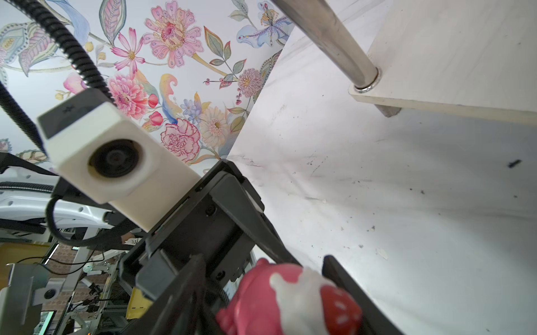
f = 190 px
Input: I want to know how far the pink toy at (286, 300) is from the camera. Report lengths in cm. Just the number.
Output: 6.0
